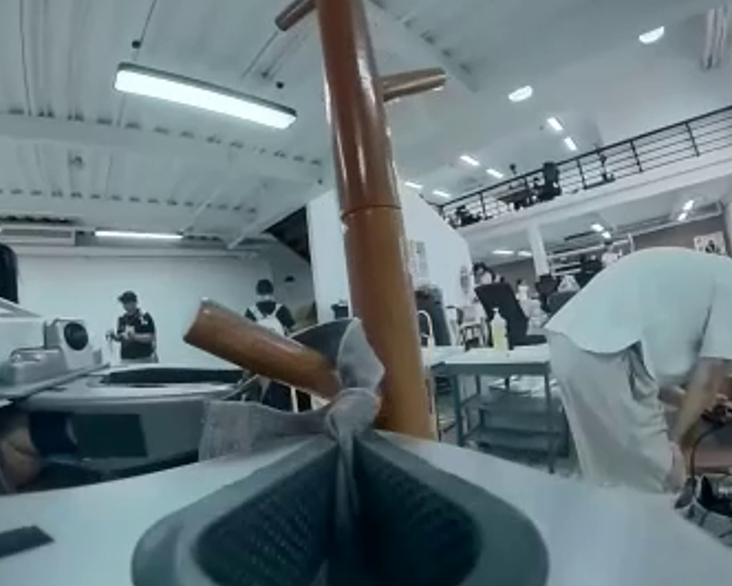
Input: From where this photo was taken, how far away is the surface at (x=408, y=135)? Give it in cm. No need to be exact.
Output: 287 cm
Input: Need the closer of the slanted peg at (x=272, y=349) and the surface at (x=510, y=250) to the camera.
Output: The slanted peg at (x=272, y=349)
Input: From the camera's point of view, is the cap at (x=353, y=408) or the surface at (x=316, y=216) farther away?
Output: The surface at (x=316, y=216)
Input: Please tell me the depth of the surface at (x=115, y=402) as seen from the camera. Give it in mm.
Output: 116 mm
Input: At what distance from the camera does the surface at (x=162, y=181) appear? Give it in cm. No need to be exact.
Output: 330 cm
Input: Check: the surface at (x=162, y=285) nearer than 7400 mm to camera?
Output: Yep
